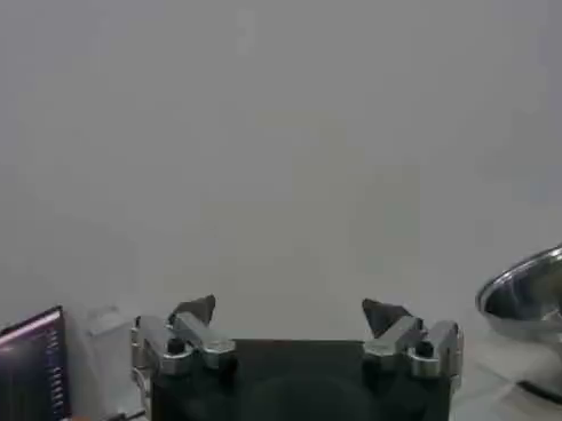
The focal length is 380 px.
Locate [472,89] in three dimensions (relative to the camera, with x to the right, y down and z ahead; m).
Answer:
(0.336, -0.212, 0.670)

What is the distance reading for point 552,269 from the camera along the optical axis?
0.484m

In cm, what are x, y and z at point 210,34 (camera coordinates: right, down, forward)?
(-12.9, -32.0, 68.2)

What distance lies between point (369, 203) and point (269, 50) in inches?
12.81

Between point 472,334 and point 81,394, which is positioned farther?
point 81,394

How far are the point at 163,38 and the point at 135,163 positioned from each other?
0.237m

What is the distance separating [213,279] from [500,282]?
470 millimetres

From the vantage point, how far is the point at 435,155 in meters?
0.672

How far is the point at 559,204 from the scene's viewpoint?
65.2 cm

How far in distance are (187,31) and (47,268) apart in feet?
1.810

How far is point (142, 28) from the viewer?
2.274 ft

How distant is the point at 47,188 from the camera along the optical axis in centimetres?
74.7

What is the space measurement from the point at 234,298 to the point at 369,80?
0.465m

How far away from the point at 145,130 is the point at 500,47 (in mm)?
657

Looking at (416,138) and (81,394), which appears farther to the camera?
(81,394)

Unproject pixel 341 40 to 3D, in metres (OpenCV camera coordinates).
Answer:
(0.107, -0.299, 0.666)

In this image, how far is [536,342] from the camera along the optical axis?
33.0 centimetres

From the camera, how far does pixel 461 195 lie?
0.670 metres

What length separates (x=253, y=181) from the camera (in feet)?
2.274

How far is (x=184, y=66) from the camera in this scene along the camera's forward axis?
27.21 inches

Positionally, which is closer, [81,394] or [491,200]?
[491,200]
